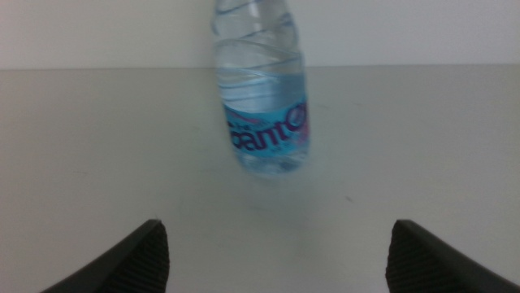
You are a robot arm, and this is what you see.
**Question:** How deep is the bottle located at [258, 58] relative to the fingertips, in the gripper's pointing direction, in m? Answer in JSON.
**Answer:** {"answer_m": 0.159}

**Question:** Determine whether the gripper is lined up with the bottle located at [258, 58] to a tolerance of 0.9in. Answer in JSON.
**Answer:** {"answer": false}

